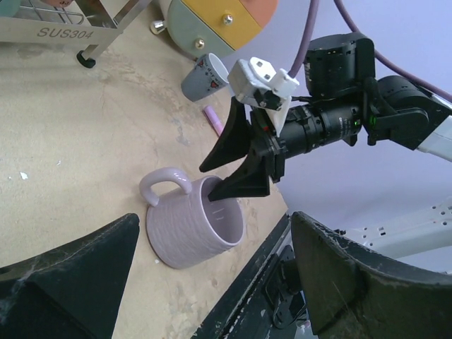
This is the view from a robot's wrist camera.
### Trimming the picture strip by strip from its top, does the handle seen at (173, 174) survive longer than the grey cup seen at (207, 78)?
yes

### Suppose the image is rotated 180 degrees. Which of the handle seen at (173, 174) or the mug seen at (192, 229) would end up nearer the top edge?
the mug

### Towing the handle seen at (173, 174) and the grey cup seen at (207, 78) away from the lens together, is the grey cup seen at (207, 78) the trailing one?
no

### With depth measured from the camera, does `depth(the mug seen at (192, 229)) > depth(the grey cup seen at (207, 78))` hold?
no

